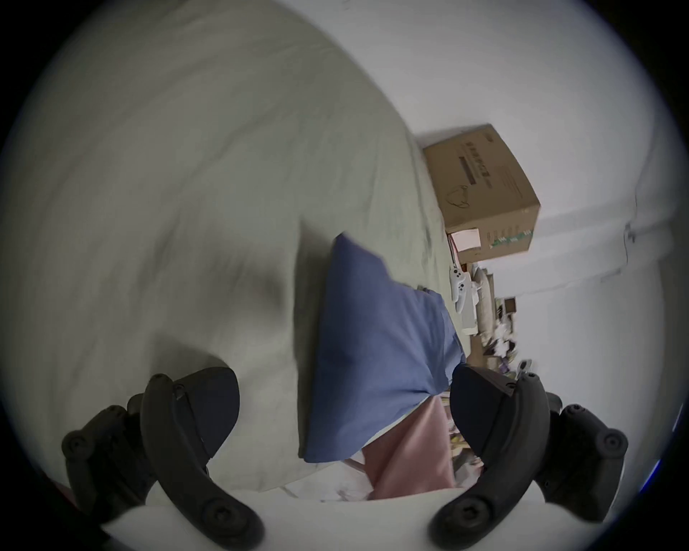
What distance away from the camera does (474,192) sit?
807 mm

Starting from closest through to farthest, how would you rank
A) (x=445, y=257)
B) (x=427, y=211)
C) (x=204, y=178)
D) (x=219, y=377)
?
1. (x=219, y=377)
2. (x=204, y=178)
3. (x=427, y=211)
4. (x=445, y=257)

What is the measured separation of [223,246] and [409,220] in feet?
1.20

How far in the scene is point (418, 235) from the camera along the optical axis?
420 millimetres

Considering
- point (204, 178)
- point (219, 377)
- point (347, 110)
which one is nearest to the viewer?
point (219, 377)

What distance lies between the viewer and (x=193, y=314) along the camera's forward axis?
0.08 metres

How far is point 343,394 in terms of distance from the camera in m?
0.12

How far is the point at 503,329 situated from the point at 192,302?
122.85 inches

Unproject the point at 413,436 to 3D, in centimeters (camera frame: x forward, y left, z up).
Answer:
(29.9, -13.3, -30.8)

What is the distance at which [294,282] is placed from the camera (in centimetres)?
14.1

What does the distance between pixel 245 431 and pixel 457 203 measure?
1077 mm

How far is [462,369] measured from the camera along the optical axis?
0.08 m

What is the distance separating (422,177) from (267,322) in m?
0.80

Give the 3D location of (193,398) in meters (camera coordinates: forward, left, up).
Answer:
(0.050, 0.052, -0.042)

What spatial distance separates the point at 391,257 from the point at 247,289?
8.29 inches

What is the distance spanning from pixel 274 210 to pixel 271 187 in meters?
0.02

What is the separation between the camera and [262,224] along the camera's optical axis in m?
0.13

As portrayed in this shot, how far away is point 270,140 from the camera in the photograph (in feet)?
0.48

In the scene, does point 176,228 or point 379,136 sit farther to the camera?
point 379,136

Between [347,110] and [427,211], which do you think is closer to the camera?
[347,110]

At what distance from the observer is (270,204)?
0.446 ft

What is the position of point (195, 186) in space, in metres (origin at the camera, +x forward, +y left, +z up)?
(0.093, 0.088, 0.053)

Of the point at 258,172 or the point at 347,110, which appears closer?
the point at 258,172
